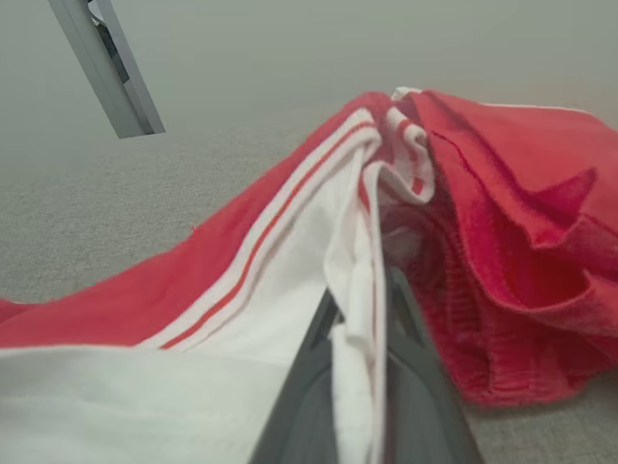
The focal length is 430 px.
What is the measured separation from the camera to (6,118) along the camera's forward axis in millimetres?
684

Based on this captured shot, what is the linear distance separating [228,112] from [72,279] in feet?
1.620

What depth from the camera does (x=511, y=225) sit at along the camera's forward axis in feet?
0.370

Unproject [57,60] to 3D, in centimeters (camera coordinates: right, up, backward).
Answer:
(-34.2, 23.3, -63.0)

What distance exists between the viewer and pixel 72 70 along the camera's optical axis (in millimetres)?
638

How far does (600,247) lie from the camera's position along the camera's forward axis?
0.099 m

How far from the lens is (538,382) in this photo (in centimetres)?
11.7

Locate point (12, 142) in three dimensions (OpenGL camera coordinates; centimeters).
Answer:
(-45.0, 13.5, -70.8)

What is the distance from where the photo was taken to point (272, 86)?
64.1 cm

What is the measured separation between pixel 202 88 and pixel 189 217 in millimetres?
464

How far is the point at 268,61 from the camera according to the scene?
0.619 meters

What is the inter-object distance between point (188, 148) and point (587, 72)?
0.589 metres

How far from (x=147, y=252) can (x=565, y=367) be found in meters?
0.188

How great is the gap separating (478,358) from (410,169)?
6.5 centimetres

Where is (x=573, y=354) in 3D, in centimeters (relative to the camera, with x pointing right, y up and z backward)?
(7.9, -3.7, -11.9)

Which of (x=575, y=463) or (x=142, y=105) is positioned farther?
(x=142, y=105)

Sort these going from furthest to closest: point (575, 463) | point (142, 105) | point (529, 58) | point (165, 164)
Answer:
point (142, 105) > point (529, 58) > point (165, 164) > point (575, 463)

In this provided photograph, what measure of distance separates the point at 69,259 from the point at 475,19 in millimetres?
566

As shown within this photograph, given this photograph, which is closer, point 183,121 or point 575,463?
point 575,463

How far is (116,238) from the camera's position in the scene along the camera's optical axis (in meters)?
0.237

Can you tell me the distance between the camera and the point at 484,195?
0.394ft

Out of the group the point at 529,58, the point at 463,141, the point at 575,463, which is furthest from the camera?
the point at 529,58

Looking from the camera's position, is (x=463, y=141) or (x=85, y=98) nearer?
(x=463, y=141)
